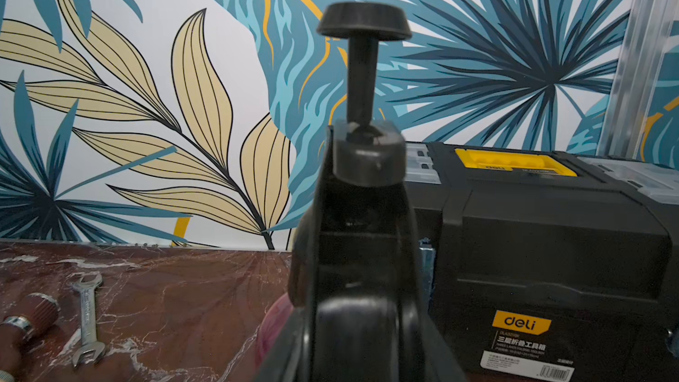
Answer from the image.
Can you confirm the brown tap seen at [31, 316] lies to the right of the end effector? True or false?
False
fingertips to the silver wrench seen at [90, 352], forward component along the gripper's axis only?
128 millimeters from the fingertips.
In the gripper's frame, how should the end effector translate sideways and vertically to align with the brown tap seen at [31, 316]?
Aligning the claw with the brown tap seen at [31, 316] in the gripper frame takes 337 millimeters to the left and 201 millimeters down.
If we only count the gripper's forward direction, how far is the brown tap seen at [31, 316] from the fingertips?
Estimated 147 millimeters.
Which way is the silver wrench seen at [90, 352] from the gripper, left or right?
For the silver wrench seen at [90, 352], it's left.
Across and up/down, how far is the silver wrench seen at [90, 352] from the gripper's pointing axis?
Move the gripper 272 millimeters to the left and 227 millimeters down.
